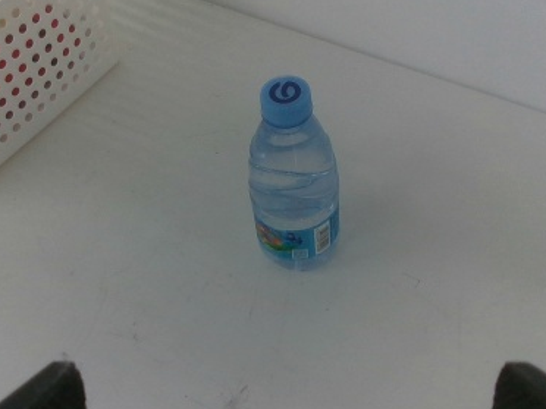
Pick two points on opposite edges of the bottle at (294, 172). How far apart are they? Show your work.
Real size ≈ 6.0 cm
Opposite edges: (250, 172), (336, 172)
Apparent size = 336 - 250 = 86 px
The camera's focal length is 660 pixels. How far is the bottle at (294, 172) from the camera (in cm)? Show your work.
Depth = focal length · real size / apparent size = 660 · 6.0 / 86 = 46.0 cm
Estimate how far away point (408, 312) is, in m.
0.498
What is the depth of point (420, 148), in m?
0.592
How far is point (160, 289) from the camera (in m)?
0.528
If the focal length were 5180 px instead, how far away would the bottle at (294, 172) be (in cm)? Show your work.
Depth = focal length · real size / apparent size = 5180 · 6.0 / 86 = 361.4 cm
